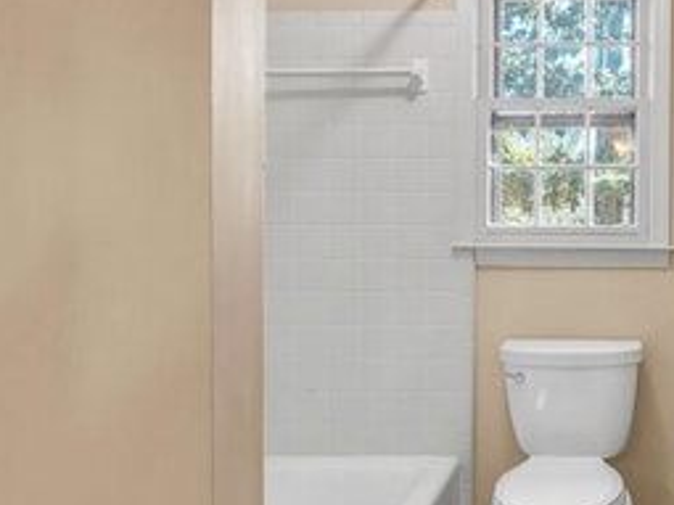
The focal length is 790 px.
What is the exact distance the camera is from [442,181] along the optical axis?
2.55m

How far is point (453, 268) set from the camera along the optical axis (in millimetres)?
2541

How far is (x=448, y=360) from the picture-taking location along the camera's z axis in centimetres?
254

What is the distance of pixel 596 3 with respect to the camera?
98.9 inches

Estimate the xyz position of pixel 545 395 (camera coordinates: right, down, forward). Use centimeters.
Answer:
(63, 43, 230)

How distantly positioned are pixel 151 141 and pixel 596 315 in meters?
1.83

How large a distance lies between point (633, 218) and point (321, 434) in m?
1.24

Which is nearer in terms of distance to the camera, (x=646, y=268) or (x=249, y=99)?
(x=249, y=99)

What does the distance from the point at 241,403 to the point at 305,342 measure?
5.57 ft

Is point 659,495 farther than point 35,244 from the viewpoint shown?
Yes

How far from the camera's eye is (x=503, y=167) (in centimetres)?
258

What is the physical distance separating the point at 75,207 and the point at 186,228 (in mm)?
126

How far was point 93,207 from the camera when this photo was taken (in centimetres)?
95

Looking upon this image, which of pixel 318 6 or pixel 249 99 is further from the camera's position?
pixel 318 6

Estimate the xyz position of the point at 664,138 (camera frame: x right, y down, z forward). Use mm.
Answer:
(1038, -365, 2354)

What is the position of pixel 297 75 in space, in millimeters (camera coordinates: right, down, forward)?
(-103, -568, 2646)

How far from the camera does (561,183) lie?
100 inches

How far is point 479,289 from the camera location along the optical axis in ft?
8.28

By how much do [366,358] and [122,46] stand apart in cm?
180

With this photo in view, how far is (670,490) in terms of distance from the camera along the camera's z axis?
234cm

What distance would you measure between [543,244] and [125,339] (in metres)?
1.75
